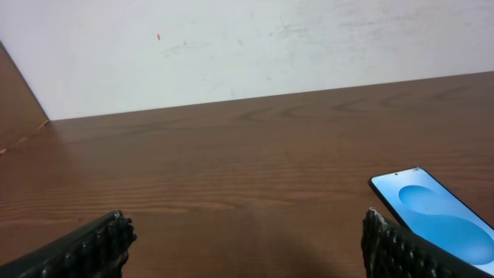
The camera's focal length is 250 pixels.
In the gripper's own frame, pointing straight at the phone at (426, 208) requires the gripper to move down.
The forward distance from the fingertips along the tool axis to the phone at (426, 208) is 14.3 cm.
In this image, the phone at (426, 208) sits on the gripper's right.
